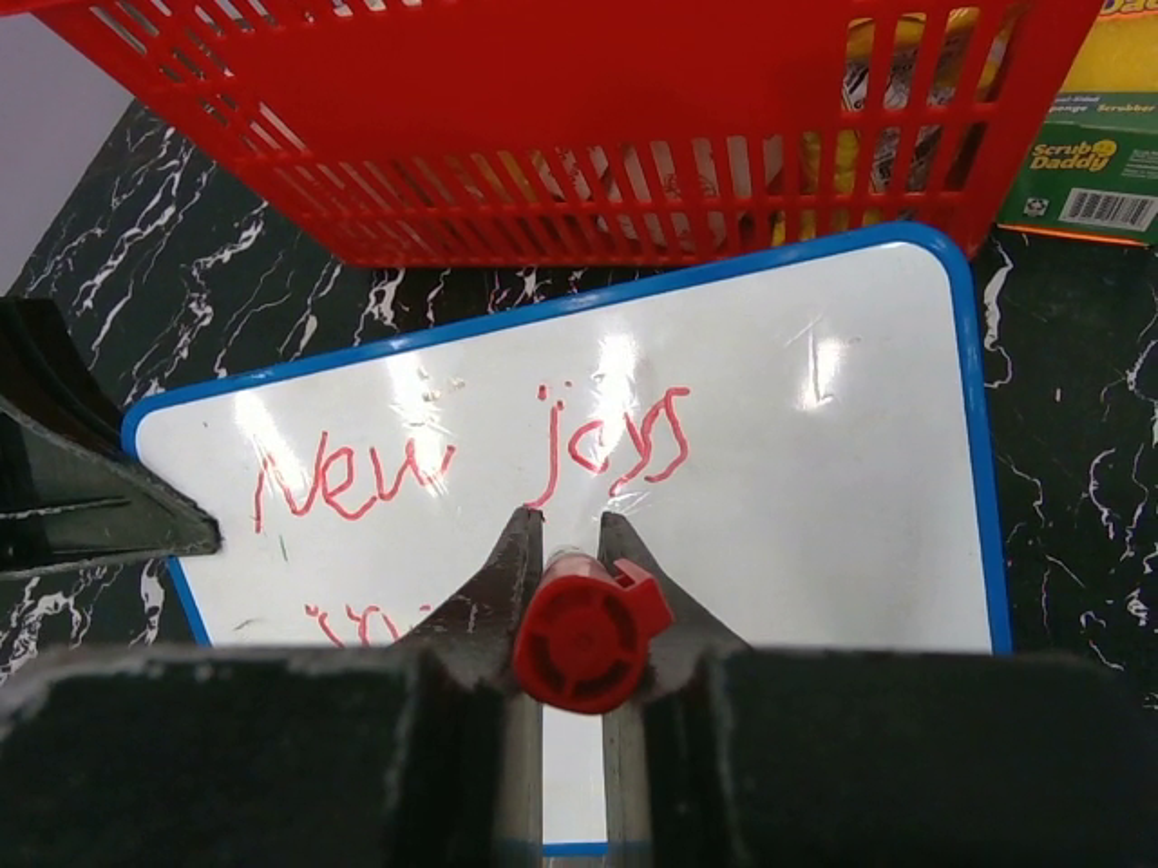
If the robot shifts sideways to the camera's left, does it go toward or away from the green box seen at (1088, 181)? away from
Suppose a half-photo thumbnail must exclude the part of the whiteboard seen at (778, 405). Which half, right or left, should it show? left
